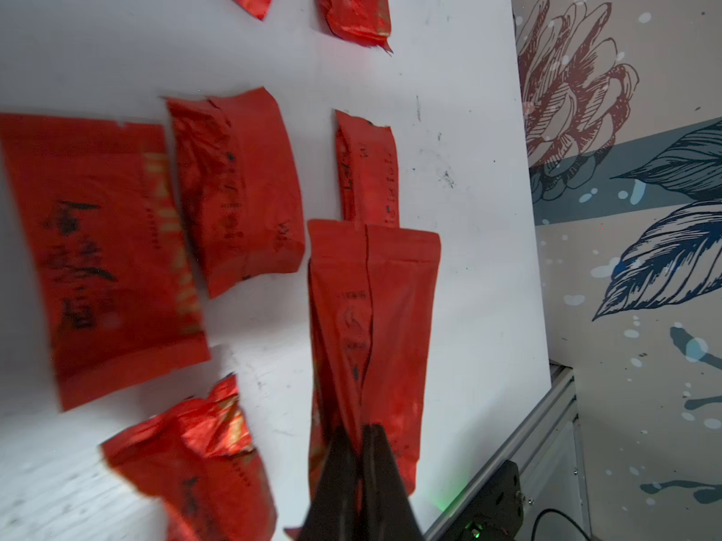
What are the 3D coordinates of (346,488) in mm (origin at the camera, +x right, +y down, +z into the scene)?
(-3, 46, 70)

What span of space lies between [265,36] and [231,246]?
0.415ft

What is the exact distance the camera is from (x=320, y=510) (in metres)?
0.064

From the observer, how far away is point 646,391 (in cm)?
42.4

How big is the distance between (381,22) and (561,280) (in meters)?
0.440

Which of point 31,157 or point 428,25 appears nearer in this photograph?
point 31,157

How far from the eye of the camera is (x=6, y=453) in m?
0.115

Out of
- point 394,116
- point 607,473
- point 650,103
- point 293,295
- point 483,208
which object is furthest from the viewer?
point 607,473

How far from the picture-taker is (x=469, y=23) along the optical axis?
324 millimetres

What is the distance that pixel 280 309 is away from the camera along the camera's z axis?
0.184m

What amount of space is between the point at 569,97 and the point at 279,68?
17.21 inches

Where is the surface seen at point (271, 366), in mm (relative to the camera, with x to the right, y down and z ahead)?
(-53, 53, 180)

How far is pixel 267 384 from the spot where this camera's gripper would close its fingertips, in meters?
0.100

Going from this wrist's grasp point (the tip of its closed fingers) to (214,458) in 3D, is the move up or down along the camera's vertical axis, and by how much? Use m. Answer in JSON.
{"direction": "down", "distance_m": 0.033}

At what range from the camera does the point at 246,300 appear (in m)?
0.172

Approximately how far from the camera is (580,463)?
0.494 meters

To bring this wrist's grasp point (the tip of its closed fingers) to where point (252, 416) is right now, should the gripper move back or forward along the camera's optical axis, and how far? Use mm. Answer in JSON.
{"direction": "forward", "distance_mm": 77}

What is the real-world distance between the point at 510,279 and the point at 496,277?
34 mm

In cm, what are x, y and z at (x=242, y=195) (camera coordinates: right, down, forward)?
(-5.7, -3.4, 14.5)

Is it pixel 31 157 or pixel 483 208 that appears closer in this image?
pixel 31 157

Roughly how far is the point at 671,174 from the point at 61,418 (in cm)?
57.6

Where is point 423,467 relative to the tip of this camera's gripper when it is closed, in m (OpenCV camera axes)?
(0.053, 0.108, 0.166)

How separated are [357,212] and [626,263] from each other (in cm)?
41.9

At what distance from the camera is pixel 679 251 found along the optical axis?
1.222 feet

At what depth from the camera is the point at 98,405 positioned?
0.432ft

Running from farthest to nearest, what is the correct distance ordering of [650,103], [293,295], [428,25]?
[650,103] → [428,25] → [293,295]

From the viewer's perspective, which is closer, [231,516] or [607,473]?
[231,516]
